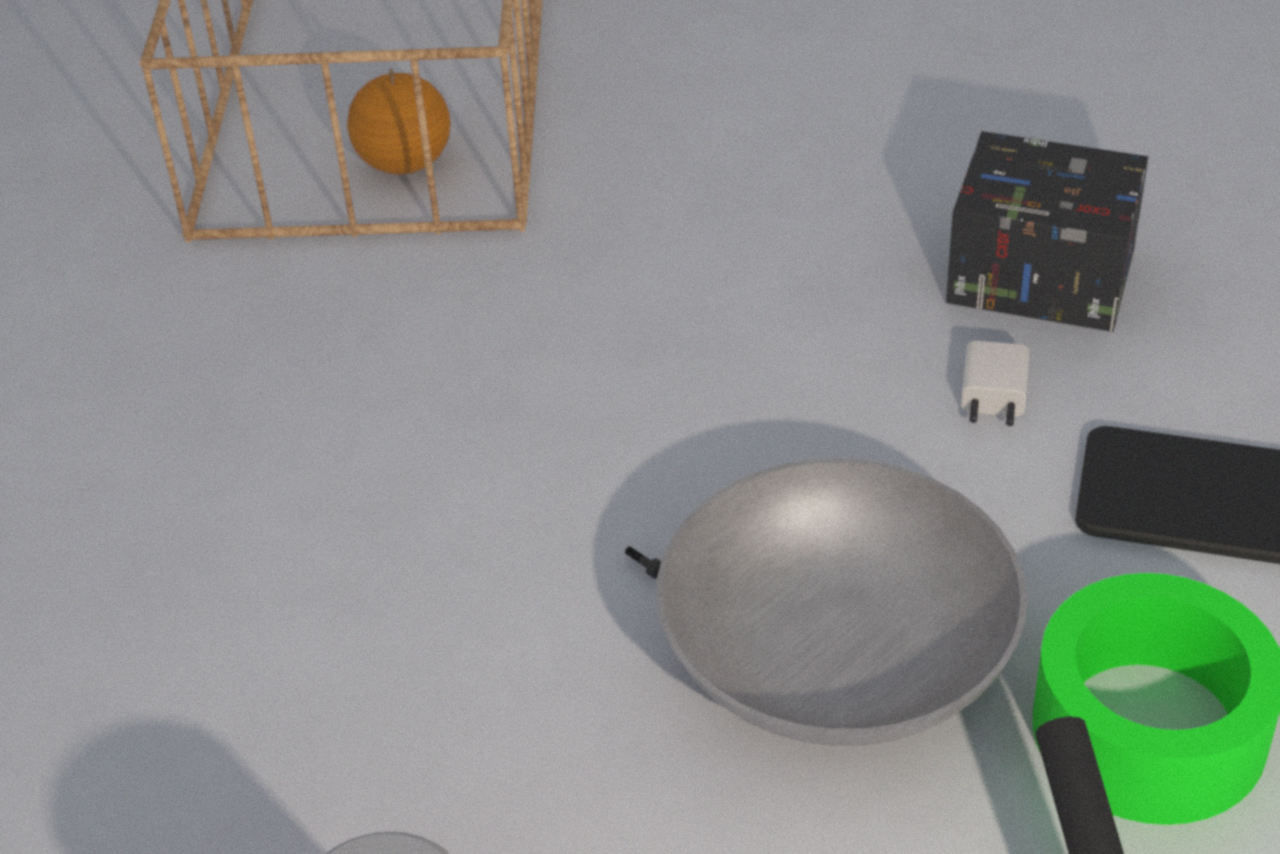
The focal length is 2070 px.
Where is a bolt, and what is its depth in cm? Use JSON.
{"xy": [645, 561], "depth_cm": 103.1}
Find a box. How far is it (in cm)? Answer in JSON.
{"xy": [1045, 230], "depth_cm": 111.6}
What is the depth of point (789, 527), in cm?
102.6
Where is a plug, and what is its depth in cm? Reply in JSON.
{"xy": [995, 380], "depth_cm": 109.8}
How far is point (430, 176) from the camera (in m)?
1.210
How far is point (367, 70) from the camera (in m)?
1.370
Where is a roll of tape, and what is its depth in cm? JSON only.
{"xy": [1188, 647], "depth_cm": 96.0}
